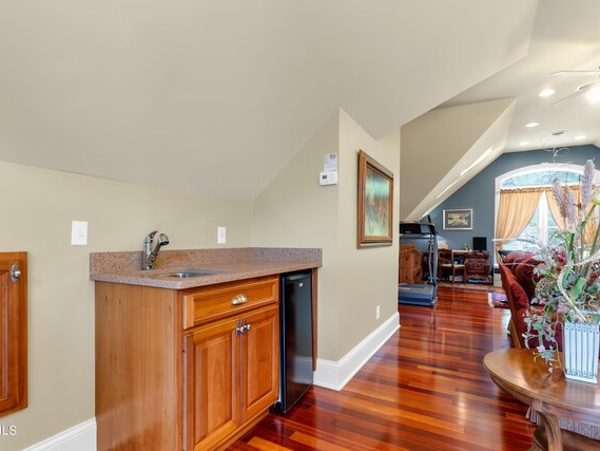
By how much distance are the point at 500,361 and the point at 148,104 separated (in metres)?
2.00

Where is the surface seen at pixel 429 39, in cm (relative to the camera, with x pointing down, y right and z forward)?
(-115, 80, 200)

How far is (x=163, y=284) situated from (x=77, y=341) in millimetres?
656

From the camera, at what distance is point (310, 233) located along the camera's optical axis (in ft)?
7.90

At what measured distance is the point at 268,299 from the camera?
1860 mm

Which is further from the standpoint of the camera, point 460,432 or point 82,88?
point 460,432

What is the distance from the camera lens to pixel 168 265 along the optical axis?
76.7 inches

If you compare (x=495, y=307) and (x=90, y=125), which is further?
(x=495, y=307)

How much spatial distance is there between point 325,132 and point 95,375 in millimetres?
2016

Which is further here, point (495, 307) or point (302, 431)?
point (495, 307)

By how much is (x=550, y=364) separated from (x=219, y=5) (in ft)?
6.79

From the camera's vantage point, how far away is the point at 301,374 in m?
2.14

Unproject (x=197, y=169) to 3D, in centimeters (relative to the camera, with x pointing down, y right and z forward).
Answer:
(-35, -64, 203)

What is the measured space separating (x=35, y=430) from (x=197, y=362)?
30.6 inches

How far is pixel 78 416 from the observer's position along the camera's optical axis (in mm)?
1563

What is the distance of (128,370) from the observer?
147 centimetres

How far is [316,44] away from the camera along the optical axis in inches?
67.7

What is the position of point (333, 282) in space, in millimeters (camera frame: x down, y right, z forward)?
(411, 243, 2333)

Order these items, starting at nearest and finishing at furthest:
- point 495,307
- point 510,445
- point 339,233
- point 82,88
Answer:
point 82,88 → point 510,445 → point 339,233 → point 495,307

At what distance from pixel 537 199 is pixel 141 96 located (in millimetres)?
8457

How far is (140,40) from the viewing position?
4.14ft

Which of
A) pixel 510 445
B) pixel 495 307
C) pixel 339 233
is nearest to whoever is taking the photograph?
pixel 510 445

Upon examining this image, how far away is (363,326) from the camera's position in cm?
282
